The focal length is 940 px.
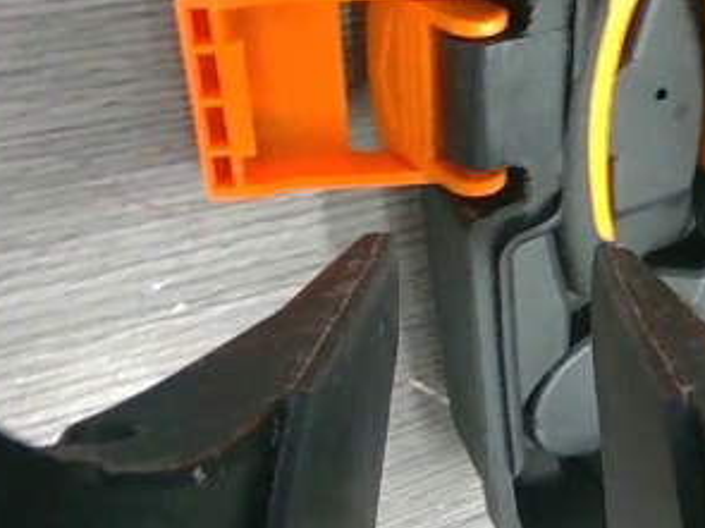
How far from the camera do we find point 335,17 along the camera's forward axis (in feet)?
0.491

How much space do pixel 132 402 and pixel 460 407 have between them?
4.59 inches

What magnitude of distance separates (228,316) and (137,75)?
0.052 metres

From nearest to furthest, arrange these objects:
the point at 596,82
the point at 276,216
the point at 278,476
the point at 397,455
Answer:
the point at 278,476 < the point at 596,82 < the point at 276,216 < the point at 397,455

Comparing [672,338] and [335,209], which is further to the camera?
[335,209]

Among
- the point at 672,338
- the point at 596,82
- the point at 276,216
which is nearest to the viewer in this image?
the point at 672,338

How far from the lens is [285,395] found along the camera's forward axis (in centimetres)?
8.7

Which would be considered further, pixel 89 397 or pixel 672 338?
pixel 89 397

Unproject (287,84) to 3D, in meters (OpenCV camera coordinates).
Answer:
(-0.010, -0.029, 0.154)

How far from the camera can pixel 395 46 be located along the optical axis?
0.152 m

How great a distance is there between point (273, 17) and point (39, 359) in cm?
7.3

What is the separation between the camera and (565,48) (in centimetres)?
14.2

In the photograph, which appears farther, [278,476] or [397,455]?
[397,455]

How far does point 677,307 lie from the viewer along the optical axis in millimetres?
109

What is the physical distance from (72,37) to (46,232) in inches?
1.32

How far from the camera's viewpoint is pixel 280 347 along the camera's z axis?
3.97 inches

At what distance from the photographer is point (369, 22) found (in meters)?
0.159

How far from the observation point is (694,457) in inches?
2.72

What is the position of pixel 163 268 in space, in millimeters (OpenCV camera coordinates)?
(-33, 0, 174)

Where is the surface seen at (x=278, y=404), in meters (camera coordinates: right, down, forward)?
(-0.006, 0.012, 0.085)

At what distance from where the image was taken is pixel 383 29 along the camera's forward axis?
15.3 centimetres

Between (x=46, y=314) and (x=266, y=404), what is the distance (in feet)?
0.314

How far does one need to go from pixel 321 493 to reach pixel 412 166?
7.6 centimetres
